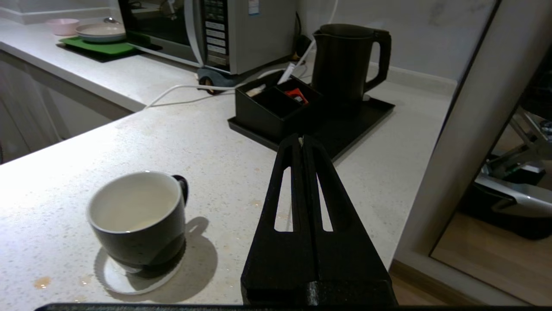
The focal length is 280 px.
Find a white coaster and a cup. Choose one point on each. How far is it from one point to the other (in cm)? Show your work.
White coaster: at (119, 282), depth ≈ 31.6 cm
Cup: at (135, 211), depth ≈ 32.7 cm
Offset in the image plane ≈ 8.0 cm
Depth offset = 32.7 − 31.6 = 1.1 cm
Straight-line distance = √(offset in the image plane² + depth offset²) = √(8.0² + 1.1²) = 8.1 cm
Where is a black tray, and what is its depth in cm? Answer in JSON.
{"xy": [349, 122], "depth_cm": 63.6}
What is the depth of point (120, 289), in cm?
31.0
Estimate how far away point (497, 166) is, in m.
1.460
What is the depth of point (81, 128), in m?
1.039
